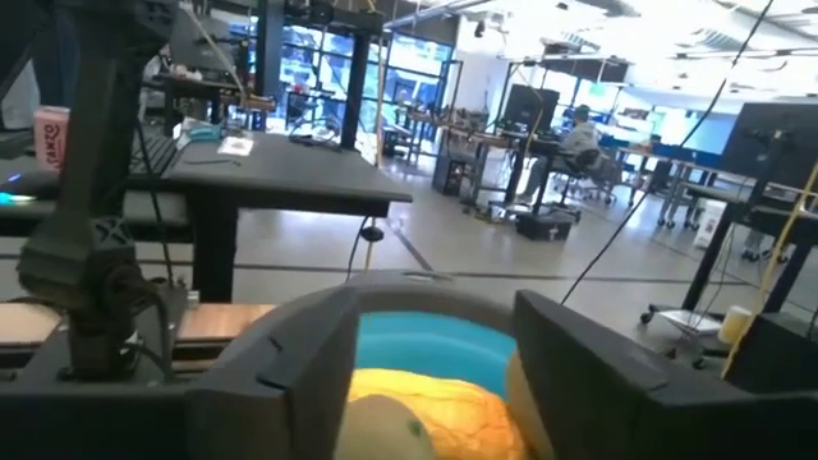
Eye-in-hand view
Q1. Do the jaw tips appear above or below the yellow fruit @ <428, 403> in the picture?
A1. above

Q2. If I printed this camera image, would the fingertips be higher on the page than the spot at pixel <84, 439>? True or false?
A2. true

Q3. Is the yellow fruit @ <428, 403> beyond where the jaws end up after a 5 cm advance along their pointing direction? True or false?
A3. true

